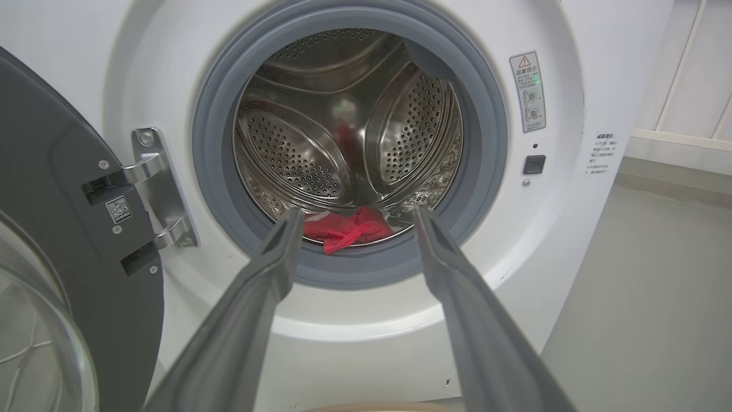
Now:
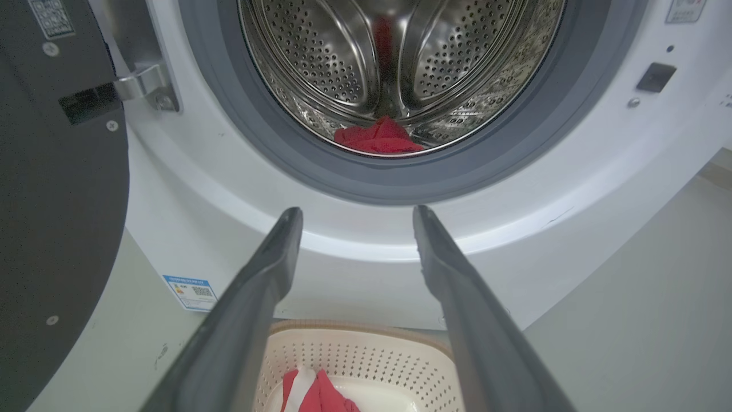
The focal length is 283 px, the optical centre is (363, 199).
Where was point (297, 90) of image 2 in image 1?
[285, 194]
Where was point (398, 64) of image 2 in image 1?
[364, 162]
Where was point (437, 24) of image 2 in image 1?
[390, 123]
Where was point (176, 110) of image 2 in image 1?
[195, 245]
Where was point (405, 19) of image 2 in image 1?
[362, 130]
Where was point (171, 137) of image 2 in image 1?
[190, 265]
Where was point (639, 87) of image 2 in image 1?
[525, 172]
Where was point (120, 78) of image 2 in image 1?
[158, 234]
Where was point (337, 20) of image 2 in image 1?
[309, 139]
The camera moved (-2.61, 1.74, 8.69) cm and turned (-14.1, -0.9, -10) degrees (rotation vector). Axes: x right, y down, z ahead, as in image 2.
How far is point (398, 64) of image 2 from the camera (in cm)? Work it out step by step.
In image 1: (364, 162)
Lens distortion: small
Without the rotation = (364, 162) rotated by (14.1, 0.9, 10) degrees = (382, 89)
Disparity in y = 89 - 64 = 25 px
Pixels from centre = 89 - 199 = -110 px
Depth = (focal length · move down - pixels from centre · move ahead) / disparity = (283 · 1.74 - (-110) · 8.69) / 25 = (492.42 - (-955.9)) / 25 = 1448.32 / 25 = 57.9 cm
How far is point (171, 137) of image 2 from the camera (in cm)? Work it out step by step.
In image 1: (190, 265)
Lens distortion: small
Without the rotation = (190, 265) rotated by (14.1, 0.9, 10) degrees = (196, 165)
Disparity in y = 165 - 137 = 28 px
Pixels from centre = 165 - 199 = -34 px
Depth = (focal length · move down - pixels from centre · move ahead) / disparity = (283 · 1.74 - (-34) · 8.69) / 28 = (492.42 - (-295.46)) / 28 = 787.88 / 28 = 28.1 cm
